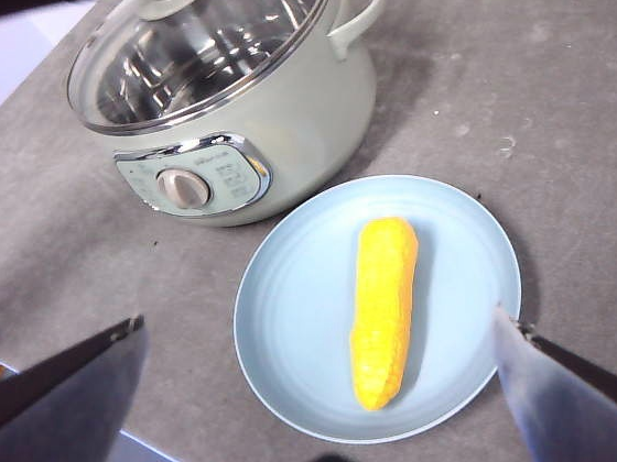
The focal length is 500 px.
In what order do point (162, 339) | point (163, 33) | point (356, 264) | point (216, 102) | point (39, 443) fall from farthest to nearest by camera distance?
point (163, 33) > point (162, 339) > point (356, 264) > point (216, 102) > point (39, 443)

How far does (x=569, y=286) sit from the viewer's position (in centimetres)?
31.3

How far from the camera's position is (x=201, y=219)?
403mm

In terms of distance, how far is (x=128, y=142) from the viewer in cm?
35.1

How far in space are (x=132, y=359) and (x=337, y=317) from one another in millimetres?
267

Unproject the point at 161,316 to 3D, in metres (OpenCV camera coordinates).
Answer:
(-0.125, 0.073, 0.427)

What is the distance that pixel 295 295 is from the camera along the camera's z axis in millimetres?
381

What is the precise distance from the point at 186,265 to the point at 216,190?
0.110m

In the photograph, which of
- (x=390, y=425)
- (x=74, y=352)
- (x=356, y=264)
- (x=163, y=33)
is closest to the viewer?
(x=74, y=352)

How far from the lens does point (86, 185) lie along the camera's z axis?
58.2cm

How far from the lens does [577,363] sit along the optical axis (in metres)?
0.080

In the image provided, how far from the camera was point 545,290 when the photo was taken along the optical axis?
12.46 inches

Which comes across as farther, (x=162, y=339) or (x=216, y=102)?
(x=162, y=339)

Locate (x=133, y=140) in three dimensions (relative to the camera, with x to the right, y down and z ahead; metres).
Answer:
(-0.120, -0.063, 0.349)

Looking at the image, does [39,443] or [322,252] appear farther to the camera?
[322,252]

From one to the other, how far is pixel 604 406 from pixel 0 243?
2.107 ft

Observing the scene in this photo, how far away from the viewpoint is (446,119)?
1.418 feet

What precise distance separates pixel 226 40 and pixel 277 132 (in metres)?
0.198

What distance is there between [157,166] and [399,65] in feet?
0.890

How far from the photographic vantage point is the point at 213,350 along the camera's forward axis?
387 millimetres

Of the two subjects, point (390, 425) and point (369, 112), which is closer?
point (390, 425)

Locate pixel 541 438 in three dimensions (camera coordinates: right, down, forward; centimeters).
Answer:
(2.8, 2.5, 5.9)

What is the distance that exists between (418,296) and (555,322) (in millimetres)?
87
